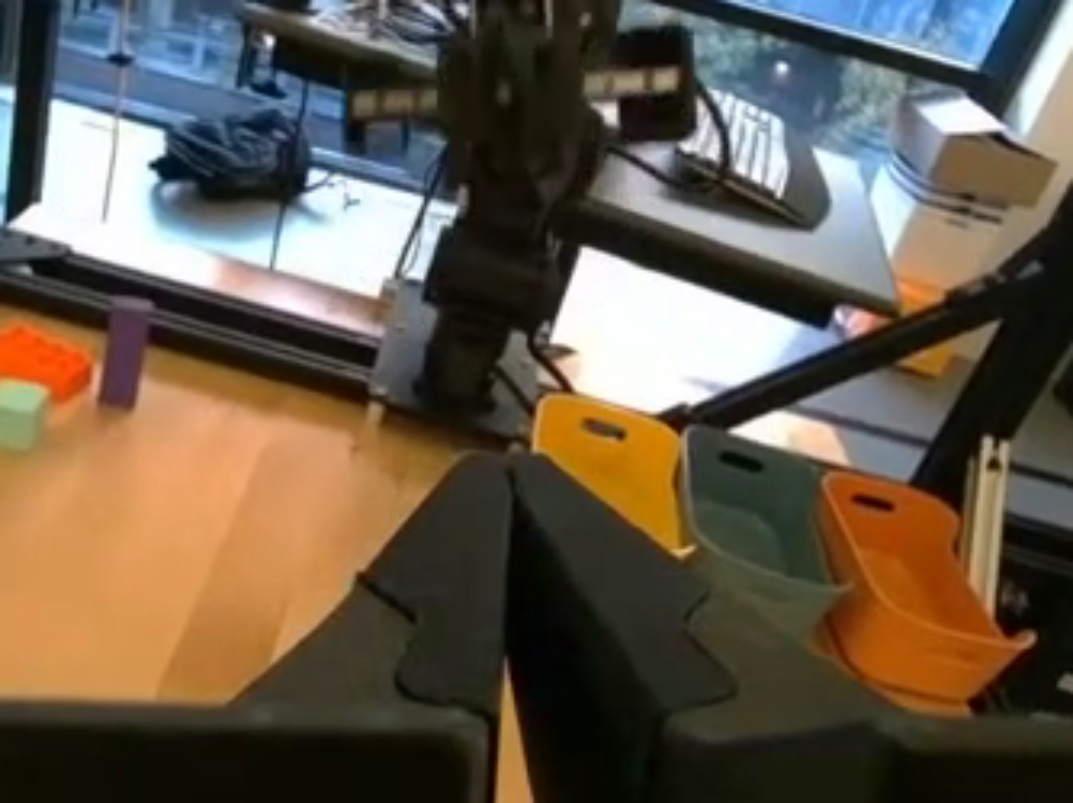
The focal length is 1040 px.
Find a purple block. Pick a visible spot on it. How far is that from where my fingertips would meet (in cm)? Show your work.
Where the fingertips would meet: pixel (504, 499), depth ≈ 11.0 cm
Purple block: pixel (126, 358), depth ≈ 71.4 cm
Ahead = object depth - fingertip depth = 71.4 - 11.0 = 60.4 cm
Right of the fingertips ≈ -20.3 cm
Down from the fingertips ≈ 0.8 cm
Straight-line distance = √(ahead² + right² + down²) = √(60.4² + (-20.3)² + 0.8²) = 63.7 cm
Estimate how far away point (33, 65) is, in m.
2.290
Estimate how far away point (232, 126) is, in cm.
323.8
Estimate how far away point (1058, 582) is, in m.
0.787
